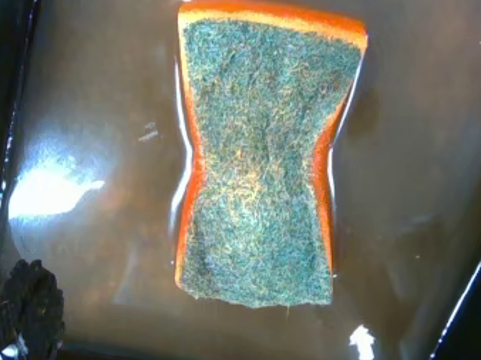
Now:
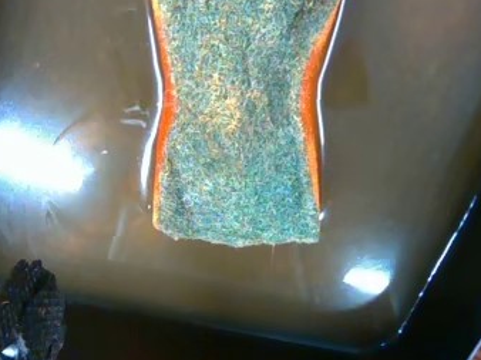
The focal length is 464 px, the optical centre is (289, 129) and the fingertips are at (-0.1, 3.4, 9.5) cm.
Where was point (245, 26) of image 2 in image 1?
[265, 109]
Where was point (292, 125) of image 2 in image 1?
[305, 193]
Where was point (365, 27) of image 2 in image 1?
[377, 96]
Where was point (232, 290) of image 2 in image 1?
[246, 348]
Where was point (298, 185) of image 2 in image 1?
[311, 249]
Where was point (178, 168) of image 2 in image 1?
[202, 231]
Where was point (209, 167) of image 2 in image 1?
[230, 233]
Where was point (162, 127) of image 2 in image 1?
[190, 191]
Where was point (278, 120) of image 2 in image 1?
[292, 189]
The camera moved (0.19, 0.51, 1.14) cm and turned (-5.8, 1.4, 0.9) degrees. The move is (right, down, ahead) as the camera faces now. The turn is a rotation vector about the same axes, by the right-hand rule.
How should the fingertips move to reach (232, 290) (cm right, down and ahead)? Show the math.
Match in image 1: (246, 348)
Lens distortion: small
Without the rotation = (246, 348) rotated by (5.8, -1.4, -0.9) degrees = (239, 294)
Disparity in x = 239 - 232 = 7 px, too small to triangulate
Depth ≈ 18.2 cm
Right of the camera = (x - centre x) * depth / focal length = (232 - 289) * 18.2 / 464 = -2.2 cm
Down from the camera = (y - centre y) * depth / focal length = (290 - 129) * 18.2 / 464 = 6.3 cm
From the fingertips = (right, down, depth) - fingertips = (-2.2, 6.3, 18.2) - (-0.1, 3.4, 9.5) = (-2.1, 2.9, 8.7) cm
Between the fingers? no
